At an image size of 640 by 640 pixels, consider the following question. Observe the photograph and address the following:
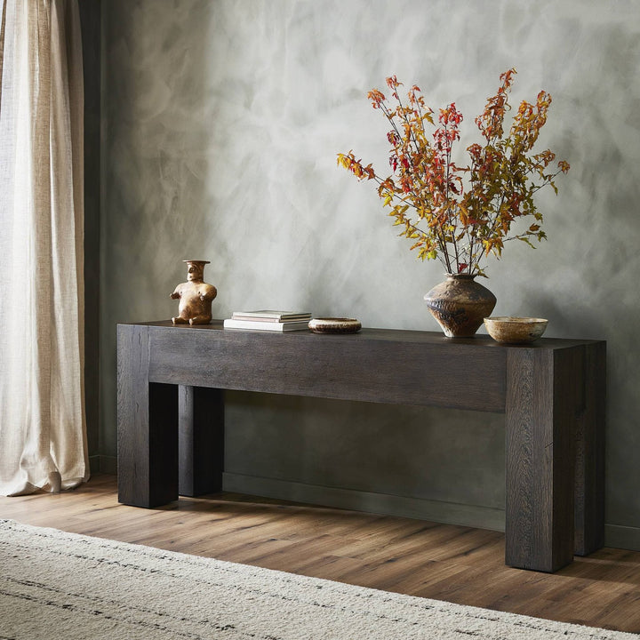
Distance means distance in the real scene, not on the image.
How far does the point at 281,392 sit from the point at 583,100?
145 cm

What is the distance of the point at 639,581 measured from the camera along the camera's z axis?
2.77 m

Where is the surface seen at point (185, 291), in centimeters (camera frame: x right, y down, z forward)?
(-53, -11, 366)

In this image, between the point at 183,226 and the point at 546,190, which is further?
the point at 183,226

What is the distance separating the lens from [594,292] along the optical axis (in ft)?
10.4

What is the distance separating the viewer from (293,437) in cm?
381

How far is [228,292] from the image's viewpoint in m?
3.97

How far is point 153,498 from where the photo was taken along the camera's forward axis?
11.8ft

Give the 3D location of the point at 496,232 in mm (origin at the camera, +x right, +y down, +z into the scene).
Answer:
(588, -292, 3090)

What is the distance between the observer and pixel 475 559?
298 cm

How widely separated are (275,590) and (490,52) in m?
2.01

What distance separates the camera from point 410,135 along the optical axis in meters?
3.23

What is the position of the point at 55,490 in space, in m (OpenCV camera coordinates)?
(-1.10, 0.71, 3.86)

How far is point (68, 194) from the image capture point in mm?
4023

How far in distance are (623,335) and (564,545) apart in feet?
2.42

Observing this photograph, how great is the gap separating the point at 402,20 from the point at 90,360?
6.85 feet

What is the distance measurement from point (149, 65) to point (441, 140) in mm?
1590

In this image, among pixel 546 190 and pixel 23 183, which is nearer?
pixel 546 190

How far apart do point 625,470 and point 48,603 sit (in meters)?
1.90

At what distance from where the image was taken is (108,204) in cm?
433
